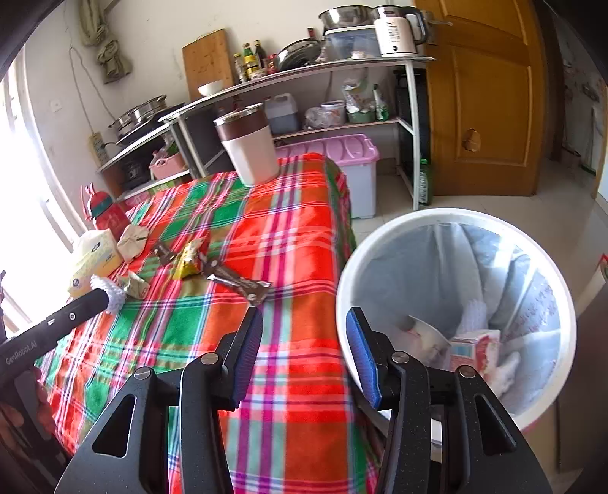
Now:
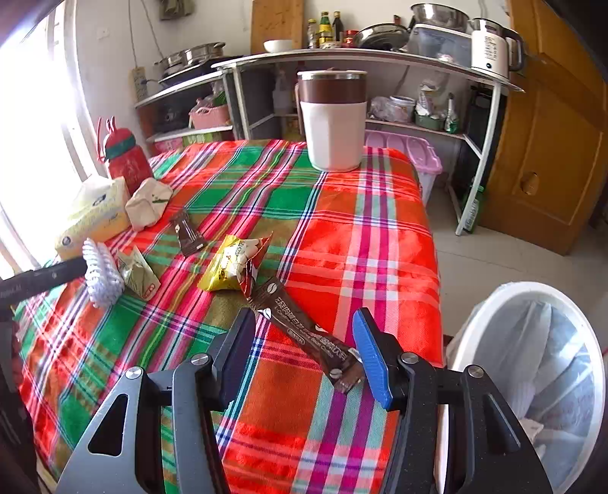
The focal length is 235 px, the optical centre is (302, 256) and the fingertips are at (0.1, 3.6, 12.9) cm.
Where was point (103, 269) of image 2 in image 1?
[109, 288]
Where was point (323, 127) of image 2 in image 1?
[241, 156]
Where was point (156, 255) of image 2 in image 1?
[145, 272]
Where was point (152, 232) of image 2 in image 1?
[139, 260]
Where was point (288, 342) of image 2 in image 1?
[226, 291]
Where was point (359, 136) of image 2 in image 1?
[270, 154]
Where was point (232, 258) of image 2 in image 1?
[188, 252]
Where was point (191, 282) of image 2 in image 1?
[170, 279]
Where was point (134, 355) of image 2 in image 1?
[137, 332]
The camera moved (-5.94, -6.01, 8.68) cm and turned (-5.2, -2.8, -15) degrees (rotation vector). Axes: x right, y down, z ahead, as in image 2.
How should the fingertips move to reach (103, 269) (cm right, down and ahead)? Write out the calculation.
In image 1: (109, 288)
Lens distortion: too large to triangulate
Depth ≈ 16.7 cm
Right of the camera ≈ -19.4 cm
Down from the camera ≈ 1.3 cm
From the fingertips = (right, down, depth) - fingertips = (-19.4, 1.3, 16.7) - (0.1, 3.6, 12.9) = (-19.5, -2.3, 3.8) cm
Would closing now pinch that exact spot? no
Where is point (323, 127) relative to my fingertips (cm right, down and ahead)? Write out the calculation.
In image 1: (241, 156)
Lens distortion: too large to triangulate
Depth ≈ 25.1 cm
Right of the camera ≈ 2.5 cm
Down from the camera ≈ -15.4 cm
From the fingertips = (right, down, depth) - fingertips = (2.5, -15.4, 25.1) - (0.1, 3.6, 12.9) = (2.4, -19.0, 12.2) cm
Would closing now pinch that exact spot? no
